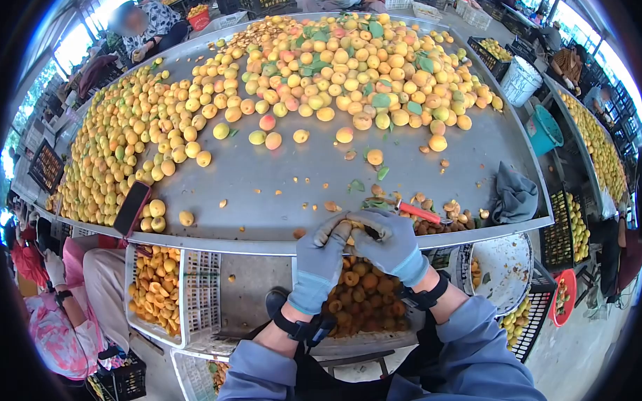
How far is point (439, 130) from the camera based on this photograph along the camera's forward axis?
0.473 metres

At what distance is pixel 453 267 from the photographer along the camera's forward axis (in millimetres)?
527

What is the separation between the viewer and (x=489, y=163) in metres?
0.473

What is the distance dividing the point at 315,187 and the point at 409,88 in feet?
1.187

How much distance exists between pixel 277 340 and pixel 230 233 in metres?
0.268

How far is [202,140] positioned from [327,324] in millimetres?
576

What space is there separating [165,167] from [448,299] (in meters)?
0.728

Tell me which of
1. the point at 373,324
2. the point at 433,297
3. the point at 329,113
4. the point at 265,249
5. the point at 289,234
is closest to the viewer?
the point at 433,297

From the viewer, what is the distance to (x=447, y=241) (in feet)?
1.186

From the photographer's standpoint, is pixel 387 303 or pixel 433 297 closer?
pixel 433 297

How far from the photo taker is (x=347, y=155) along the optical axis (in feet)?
1.609

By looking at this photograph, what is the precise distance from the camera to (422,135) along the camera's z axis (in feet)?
1.693

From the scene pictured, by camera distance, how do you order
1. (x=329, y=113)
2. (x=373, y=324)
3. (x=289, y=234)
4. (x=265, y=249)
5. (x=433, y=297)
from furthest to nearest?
(x=373, y=324) > (x=329, y=113) > (x=289, y=234) > (x=265, y=249) > (x=433, y=297)

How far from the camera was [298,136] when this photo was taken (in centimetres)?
49.5

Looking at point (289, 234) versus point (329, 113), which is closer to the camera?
point (289, 234)

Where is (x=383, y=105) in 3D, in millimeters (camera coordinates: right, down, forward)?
(157, -240, 489)

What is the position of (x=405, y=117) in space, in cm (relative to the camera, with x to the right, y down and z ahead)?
(21.8, -21.6, 49.7)

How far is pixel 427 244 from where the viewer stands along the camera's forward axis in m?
0.363

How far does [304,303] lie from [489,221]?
0.466 metres

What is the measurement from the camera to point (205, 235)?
1.479 ft

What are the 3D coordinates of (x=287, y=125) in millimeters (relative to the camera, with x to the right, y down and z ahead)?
(-91, -204, 554)

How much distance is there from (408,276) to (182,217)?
1.607 feet

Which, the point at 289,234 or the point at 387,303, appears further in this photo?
the point at 387,303
